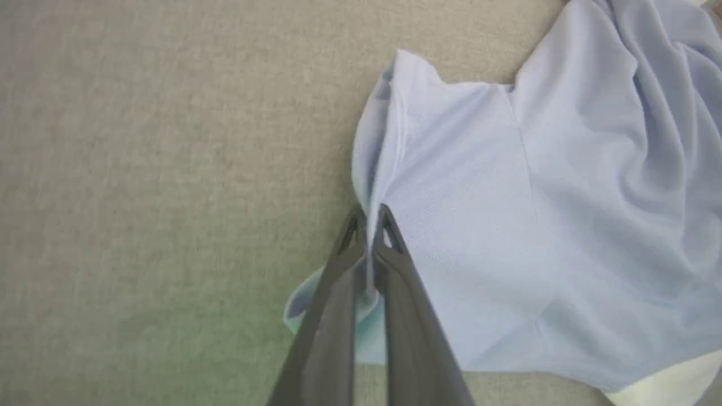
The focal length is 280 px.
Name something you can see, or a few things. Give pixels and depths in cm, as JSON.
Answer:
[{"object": "blue cloth", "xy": [507, 186], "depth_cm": 14.2}]

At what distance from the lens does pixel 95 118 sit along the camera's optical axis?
10.8 cm

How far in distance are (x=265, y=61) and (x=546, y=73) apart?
0.171 metres

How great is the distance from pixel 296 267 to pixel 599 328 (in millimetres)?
160

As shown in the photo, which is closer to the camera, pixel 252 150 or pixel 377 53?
pixel 252 150

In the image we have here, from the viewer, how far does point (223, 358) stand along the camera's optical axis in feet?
0.334

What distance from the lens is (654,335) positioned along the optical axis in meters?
0.142

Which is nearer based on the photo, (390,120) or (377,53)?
(390,120)

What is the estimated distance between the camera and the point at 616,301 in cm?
14.5

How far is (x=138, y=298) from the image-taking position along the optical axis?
98 millimetres

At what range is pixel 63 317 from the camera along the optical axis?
91mm

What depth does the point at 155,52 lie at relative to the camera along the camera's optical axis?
121mm

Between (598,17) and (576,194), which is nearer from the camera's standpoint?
(576,194)

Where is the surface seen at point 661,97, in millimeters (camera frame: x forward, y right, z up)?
(174, 203, 64)

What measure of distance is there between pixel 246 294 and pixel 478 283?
0.101 m

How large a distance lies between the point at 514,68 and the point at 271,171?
171mm

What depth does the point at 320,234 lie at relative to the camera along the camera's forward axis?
0.120 m

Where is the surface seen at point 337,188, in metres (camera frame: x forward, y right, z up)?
(0.126, -0.010, 0.002)
